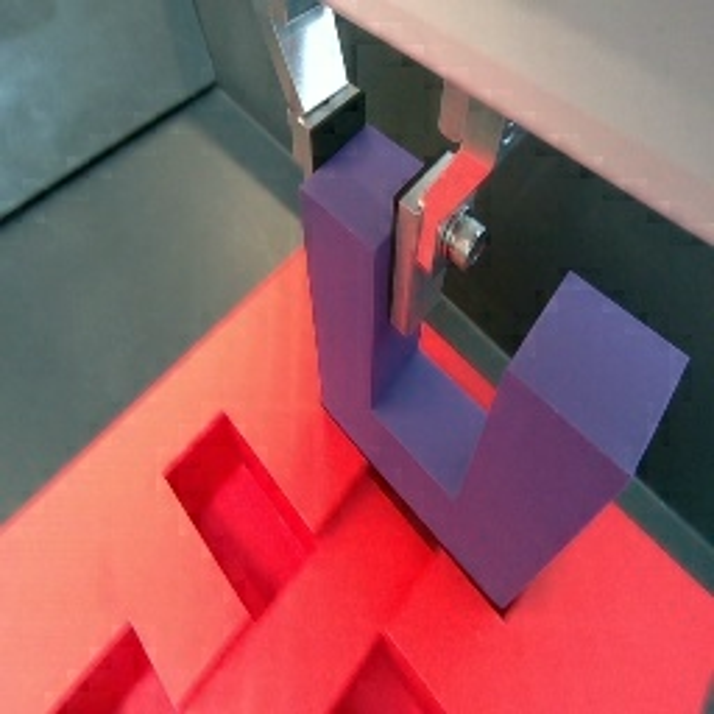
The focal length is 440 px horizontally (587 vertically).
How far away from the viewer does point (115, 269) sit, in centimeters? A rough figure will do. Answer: The estimated depth of point (115, 269) from the camera is 31 cm.
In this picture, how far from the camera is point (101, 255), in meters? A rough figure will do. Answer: Measured from the camera, point (101, 255) is 0.32 m away.
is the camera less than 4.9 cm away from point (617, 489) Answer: No.
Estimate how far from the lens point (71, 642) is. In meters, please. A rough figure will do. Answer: The range from the camera to point (71, 642) is 0.16 m.
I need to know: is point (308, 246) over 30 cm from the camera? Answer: No.
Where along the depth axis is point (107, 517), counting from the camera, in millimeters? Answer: The z-distance from the camera to point (107, 517) is 184 mm.
